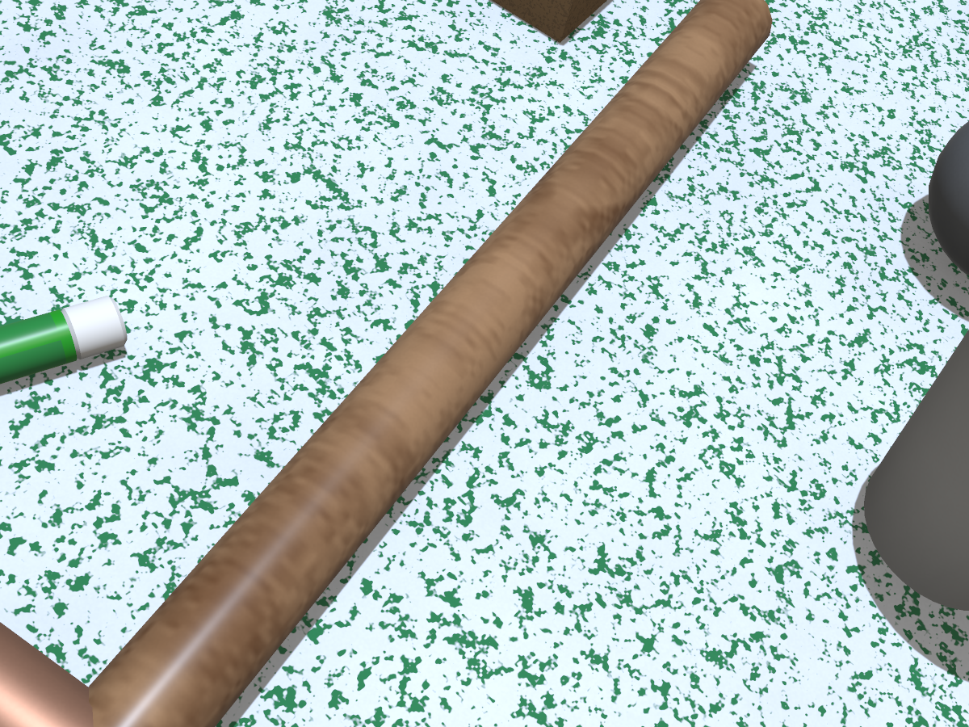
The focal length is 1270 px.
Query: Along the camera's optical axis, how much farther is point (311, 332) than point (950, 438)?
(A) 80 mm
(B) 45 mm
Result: B
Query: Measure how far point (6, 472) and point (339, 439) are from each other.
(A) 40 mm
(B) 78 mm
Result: B
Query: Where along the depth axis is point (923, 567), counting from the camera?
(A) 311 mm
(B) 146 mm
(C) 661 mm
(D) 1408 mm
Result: A
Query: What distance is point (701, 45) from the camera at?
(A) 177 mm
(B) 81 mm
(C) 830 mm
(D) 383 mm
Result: D
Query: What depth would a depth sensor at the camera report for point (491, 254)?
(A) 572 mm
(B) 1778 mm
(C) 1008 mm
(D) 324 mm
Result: D
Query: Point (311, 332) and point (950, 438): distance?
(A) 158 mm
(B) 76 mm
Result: A
